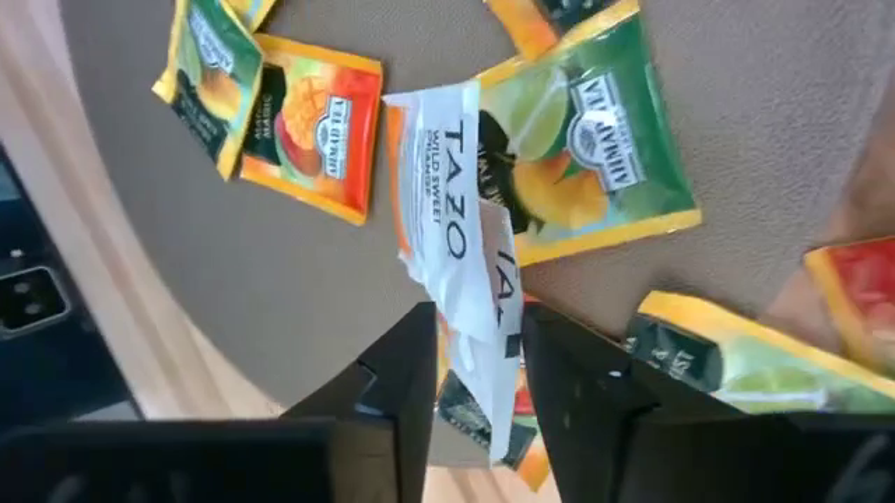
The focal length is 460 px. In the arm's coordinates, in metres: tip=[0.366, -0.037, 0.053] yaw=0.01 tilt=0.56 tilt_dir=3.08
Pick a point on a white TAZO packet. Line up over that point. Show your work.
White TAZO packet: at (452, 228)
Spot straight below the gripper: (488, 327)
Error right in the picture ≈ -0.013 m
Error up in the picture ≈ 0.022 m
Picture right, in the arm's axes = (cos(yaw), sin(yaw)) = (cos(0.01), sin(0.01)) = (1.000, 0.010)
Picture up, in the arm's axes = (-sin(yaw), cos(yaw)) = (-0.010, 1.000)
Move = error right * picture right + error up * picture up = -0.013 * (1.000, 0.010) + 0.022 * (-0.010, 1.000) = (-0.013, 0.022) m
Goal = tip + move = (0.366, -0.037) + (-0.013, 0.022) = (0.353, -0.015) m
Length of the move = sqrt((-0.013)^2 + 0.022^2) = 0.026 m
Lined up before moving (within 0.02 m)? 0.026 >= 0.02, so no
